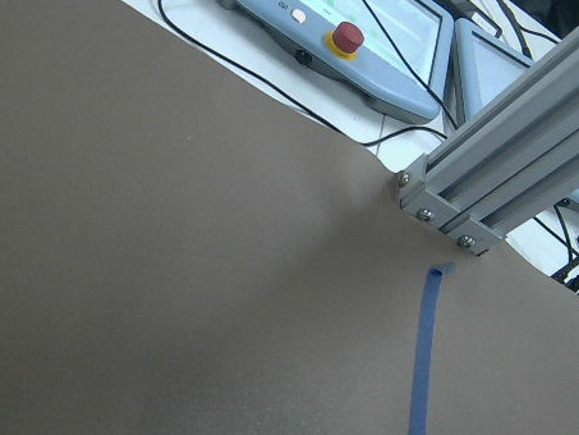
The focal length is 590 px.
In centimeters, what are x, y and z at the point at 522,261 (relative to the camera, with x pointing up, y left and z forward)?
(-3.0, -15.7, 40.8)

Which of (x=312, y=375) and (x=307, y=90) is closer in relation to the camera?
(x=312, y=375)

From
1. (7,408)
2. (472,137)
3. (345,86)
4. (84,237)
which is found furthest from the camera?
(345,86)

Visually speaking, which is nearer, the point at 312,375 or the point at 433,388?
the point at 312,375

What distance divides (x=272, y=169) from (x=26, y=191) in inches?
5.24

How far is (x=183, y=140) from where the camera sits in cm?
30.9

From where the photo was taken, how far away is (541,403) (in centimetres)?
34.7

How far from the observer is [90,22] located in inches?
12.48

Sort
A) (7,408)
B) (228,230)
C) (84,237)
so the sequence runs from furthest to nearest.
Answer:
(228,230) → (84,237) → (7,408)

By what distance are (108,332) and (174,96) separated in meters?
0.142

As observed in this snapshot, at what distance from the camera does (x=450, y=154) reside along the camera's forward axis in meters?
0.340

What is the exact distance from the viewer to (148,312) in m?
0.249

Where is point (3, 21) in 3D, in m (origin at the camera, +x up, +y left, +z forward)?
(0.097, 0.142, 0.287)

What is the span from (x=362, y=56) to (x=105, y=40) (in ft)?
1.070

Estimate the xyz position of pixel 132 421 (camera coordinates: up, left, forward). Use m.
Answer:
(-0.077, 0.059, 0.222)

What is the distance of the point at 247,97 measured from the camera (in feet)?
1.156

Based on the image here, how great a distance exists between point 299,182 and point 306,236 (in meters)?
0.035

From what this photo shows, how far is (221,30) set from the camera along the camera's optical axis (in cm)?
54.6

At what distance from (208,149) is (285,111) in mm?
68

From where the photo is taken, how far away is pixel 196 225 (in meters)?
0.285

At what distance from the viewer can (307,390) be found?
269 millimetres

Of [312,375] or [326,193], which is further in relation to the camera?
[326,193]
